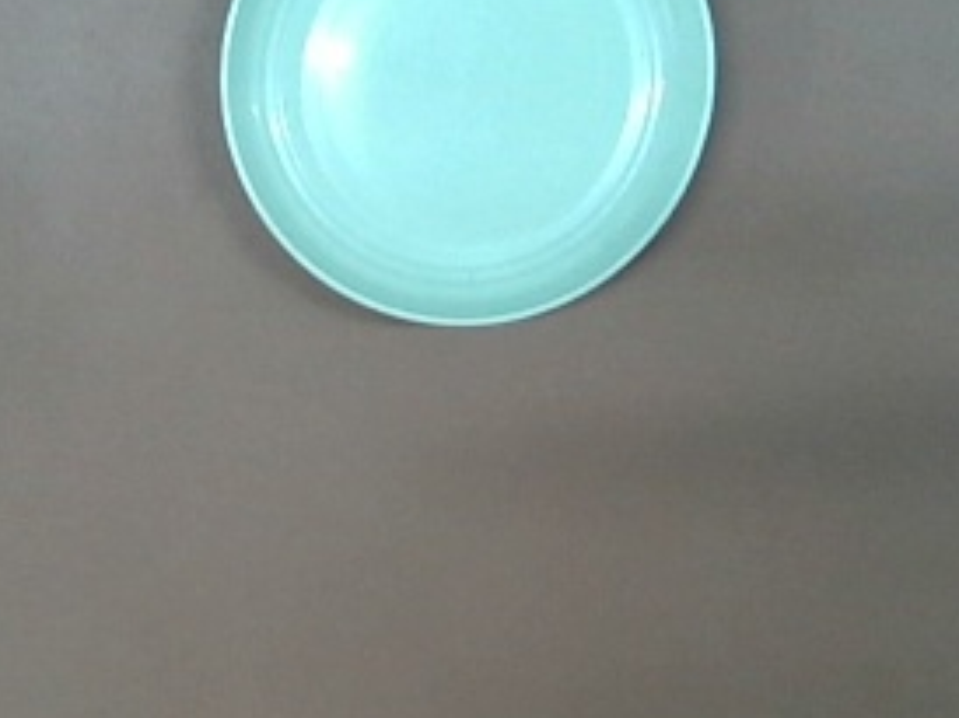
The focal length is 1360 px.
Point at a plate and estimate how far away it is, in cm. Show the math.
Location: (467, 40)
Opposite edges: (222, 73), (712, 73)
Size in pixels = 712 - 222 = 490 px
Physical size: about 19.8 cm
Depth = focal length * physical size / size in pixels = 1360 * 19.8 / 490 = 55.0 cm
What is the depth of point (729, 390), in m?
0.592
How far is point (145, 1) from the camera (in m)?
0.570
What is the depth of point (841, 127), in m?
0.567
